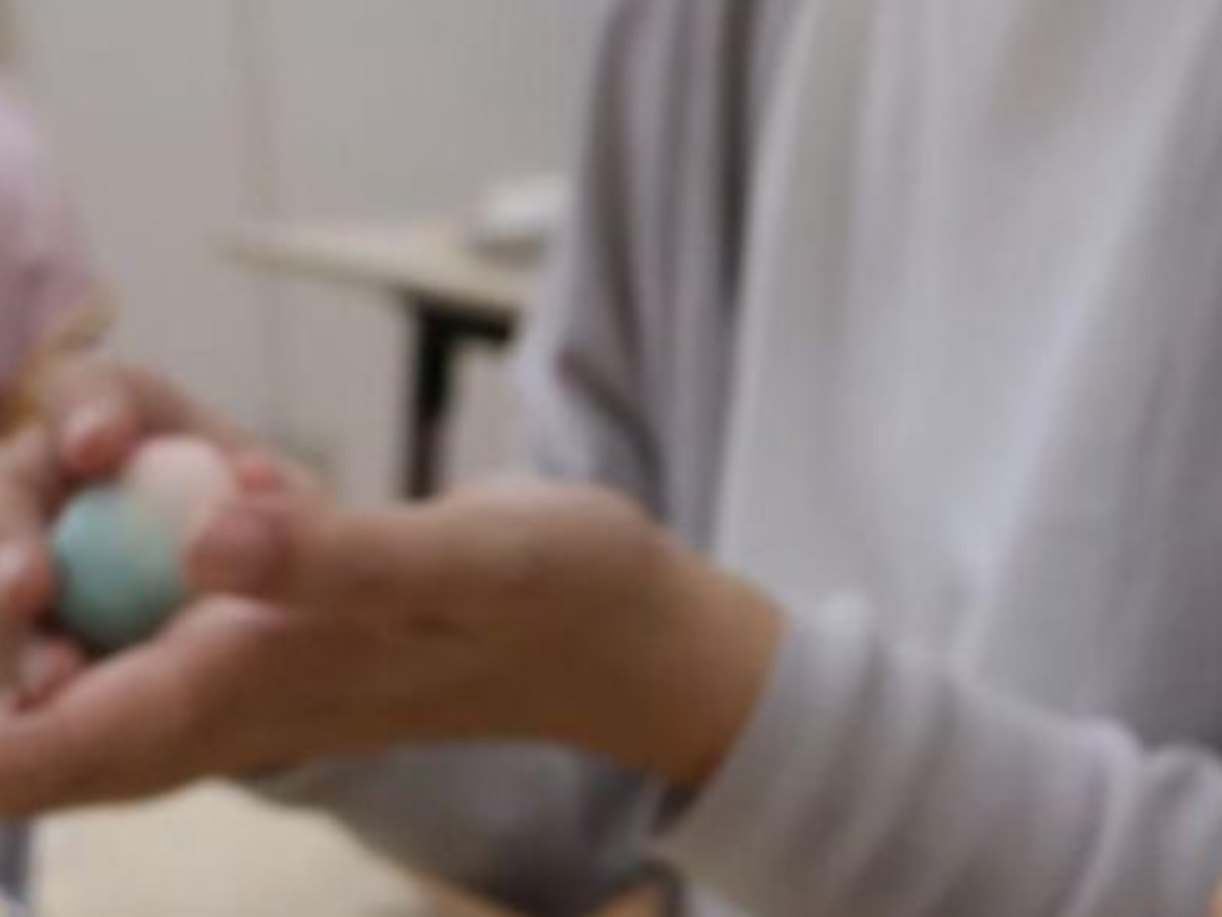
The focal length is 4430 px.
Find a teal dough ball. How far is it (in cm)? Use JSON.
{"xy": [137, 543], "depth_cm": 76.5}
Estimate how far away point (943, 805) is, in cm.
74.4
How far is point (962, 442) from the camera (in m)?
0.84
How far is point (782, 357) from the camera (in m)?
0.88
